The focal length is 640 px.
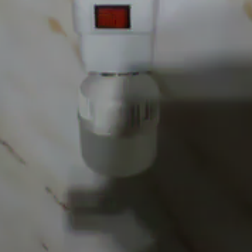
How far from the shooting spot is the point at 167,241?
17.25 inches

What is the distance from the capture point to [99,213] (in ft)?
1.427

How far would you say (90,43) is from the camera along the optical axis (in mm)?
341

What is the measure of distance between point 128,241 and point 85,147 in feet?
0.297

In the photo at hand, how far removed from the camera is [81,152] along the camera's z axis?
42.5cm

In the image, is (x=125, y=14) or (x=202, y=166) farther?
(x=202, y=166)

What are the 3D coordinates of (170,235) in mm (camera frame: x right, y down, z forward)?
(30, 75, 437)

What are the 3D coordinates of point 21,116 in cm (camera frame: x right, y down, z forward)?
(-6.9, -0.6, 42.1)

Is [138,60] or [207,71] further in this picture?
[207,71]

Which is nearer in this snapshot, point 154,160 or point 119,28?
point 119,28

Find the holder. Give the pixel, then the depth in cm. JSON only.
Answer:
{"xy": [116, 24], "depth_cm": 33.3}

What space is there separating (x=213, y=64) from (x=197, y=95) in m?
0.022

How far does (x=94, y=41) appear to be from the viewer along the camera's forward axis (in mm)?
340

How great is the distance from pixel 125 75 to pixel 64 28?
0.233 feet

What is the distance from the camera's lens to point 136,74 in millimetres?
359

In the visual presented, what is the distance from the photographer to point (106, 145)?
374mm

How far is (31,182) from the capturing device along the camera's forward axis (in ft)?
1.415

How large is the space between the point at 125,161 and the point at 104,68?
62mm
